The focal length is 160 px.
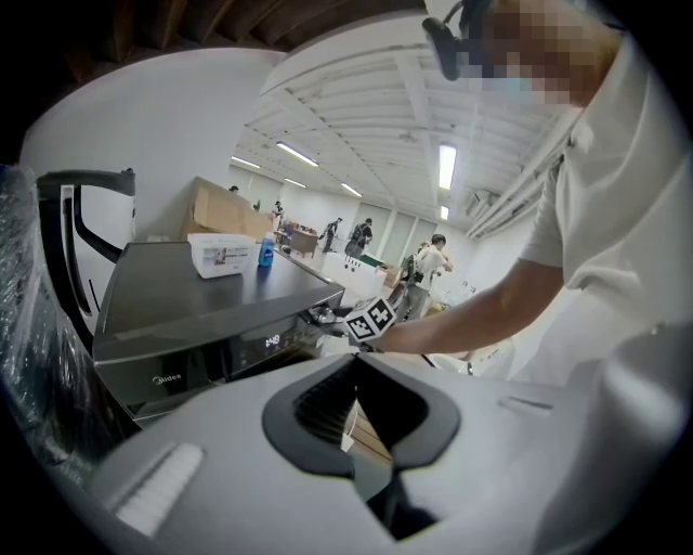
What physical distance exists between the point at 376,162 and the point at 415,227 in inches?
93.56

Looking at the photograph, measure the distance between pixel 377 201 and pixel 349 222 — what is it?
3.658 feet

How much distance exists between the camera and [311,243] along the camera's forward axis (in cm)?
483.8

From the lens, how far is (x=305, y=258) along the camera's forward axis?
4.729 metres

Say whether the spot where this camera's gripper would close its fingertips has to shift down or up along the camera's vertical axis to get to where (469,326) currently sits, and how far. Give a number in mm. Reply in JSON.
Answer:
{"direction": "down", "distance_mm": 44}

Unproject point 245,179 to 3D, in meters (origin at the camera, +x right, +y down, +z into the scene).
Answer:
(-3.716, -3.400, 4.739)

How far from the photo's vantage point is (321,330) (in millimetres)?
429

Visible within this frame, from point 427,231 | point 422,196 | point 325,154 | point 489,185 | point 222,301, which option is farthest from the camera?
point 427,231

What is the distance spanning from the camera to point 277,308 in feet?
1.087

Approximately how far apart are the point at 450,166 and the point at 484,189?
129.0 cm

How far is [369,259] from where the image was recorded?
4.692m

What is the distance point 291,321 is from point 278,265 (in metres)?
0.300

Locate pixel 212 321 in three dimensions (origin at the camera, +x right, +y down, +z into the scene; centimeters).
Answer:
(-23.3, 7.9, 22.4)

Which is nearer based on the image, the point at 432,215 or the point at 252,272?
the point at 252,272

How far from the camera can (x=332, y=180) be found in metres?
4.746

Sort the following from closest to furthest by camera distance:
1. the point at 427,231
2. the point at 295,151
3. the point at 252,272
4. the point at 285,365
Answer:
1. the point at 285,365
2. the point at 252,272
3. the point at 295,151
4. the point at 427,231

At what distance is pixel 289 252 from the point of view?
15.333 feet

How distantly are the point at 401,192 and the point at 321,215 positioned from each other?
2565 mm

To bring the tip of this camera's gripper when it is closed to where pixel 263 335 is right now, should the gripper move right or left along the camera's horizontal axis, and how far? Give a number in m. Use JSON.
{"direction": "left", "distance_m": 0.171}

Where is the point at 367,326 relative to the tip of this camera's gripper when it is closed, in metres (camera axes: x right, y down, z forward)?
(0.027, 0.050, 0.205)

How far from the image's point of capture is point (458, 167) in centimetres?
197.9

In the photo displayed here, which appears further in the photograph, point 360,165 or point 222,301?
point 360,165

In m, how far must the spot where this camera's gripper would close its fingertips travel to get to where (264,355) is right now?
0.284

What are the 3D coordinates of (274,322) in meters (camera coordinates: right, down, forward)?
(-0.147, 0.093, 0.295)

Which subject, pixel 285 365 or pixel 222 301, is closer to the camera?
pixel 222 301

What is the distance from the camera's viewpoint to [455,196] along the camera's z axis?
312.1 cm

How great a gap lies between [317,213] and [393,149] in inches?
128.84
